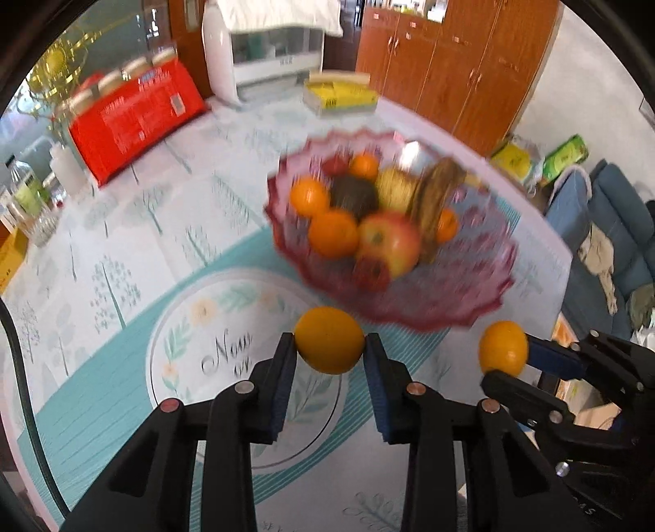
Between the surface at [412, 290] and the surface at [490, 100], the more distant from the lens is the surface at [490, 100].
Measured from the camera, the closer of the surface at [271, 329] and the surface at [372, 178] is the surface at [271, 329].
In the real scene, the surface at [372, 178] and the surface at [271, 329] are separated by 8.0 in, point to point.
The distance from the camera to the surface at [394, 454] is 7.1 in.
